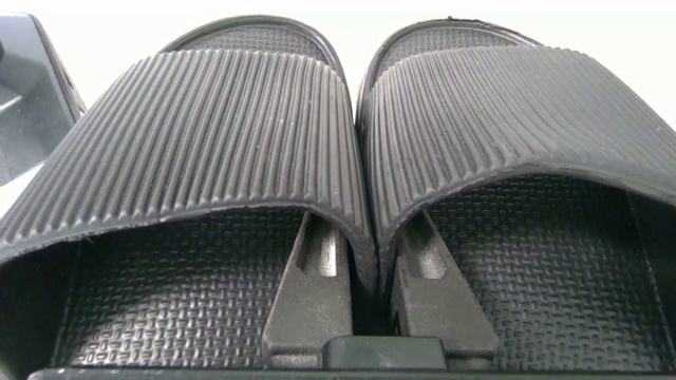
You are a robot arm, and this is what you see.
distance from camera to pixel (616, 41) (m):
0.308
